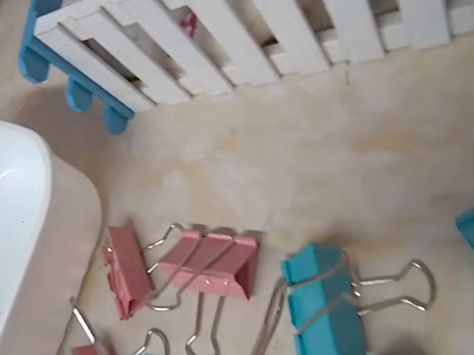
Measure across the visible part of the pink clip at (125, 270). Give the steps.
Physical size ~ 5.1 cm
Edges: (113, 227), (137, 307)
Size in pixels = sqrt((137 - 113)**2 + (307 - 227)**2) = 84 px
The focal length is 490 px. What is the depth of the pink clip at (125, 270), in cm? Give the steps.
Distance = focal length * physical size / size in pixels = 490 * 5.1 / 84 = 29.8 cm
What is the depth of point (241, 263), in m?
0.263
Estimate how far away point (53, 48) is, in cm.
29.4
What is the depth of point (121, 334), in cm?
30.9
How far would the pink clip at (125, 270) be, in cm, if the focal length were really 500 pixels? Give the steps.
Distance = focal length * physical size / size in pixels = 500 * 5.1 / 84 = 30.4 cm
